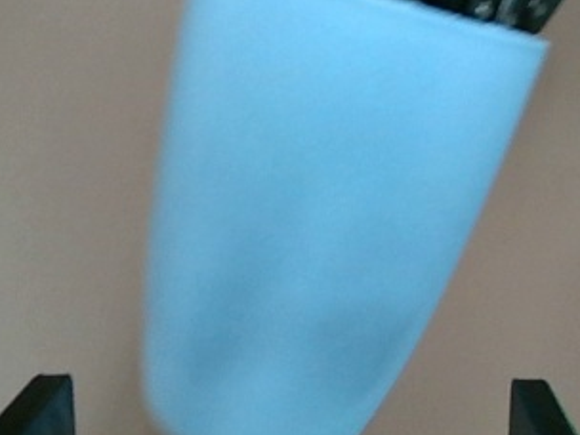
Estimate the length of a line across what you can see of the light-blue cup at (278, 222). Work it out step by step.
Actual size ≈ 9.8 cm
Edges: (156, 185), (448, 275)
Apparent size = √((448 - 156)² + (275 - 185)²) = 306 px
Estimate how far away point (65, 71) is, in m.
0.545
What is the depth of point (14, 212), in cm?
50.0
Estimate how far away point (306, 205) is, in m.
0.213
